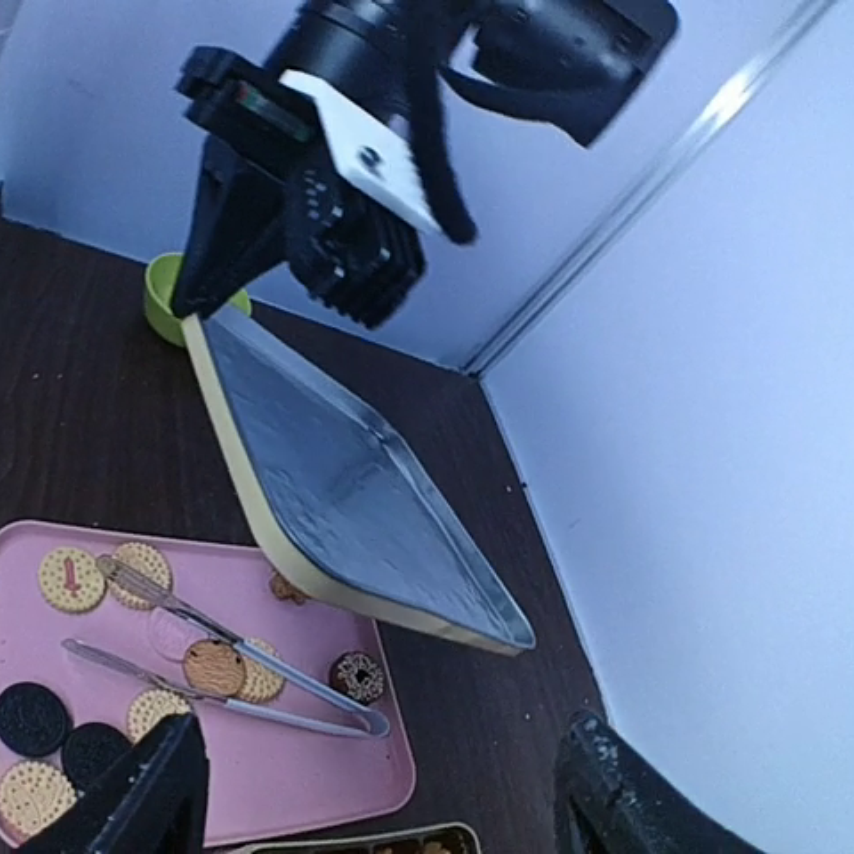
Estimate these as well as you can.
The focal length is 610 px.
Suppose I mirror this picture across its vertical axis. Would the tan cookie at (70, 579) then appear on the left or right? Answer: Right.
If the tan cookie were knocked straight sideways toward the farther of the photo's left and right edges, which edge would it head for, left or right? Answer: Right.
